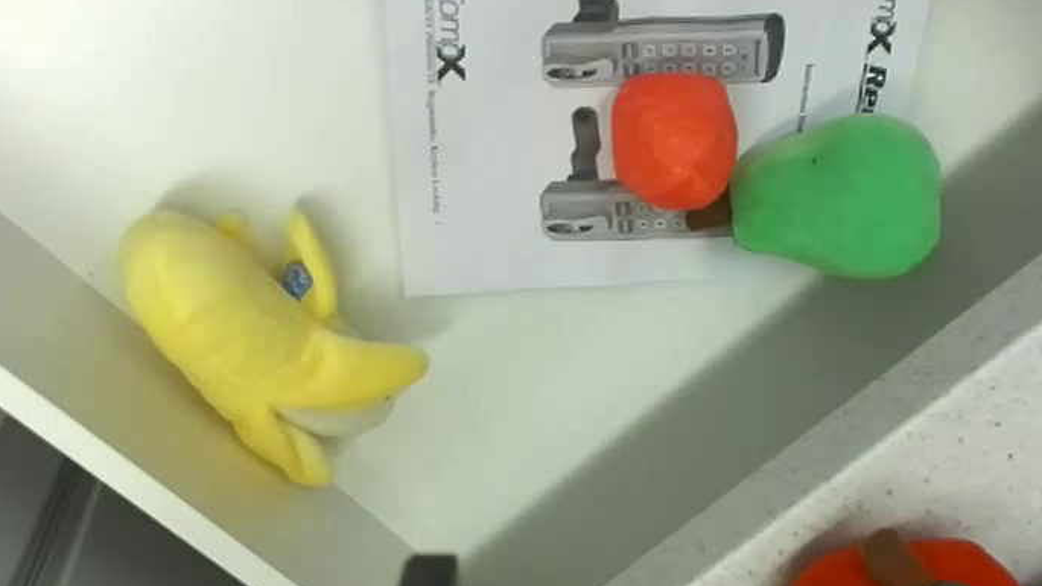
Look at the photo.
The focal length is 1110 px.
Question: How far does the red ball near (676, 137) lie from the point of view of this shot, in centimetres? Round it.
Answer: 41 centimetres

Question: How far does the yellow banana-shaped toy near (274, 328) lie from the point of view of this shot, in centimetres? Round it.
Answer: 43 centimetres

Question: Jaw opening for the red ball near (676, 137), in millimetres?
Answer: 48 millimetres

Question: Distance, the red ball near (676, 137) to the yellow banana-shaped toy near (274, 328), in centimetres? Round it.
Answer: 17 centimetres

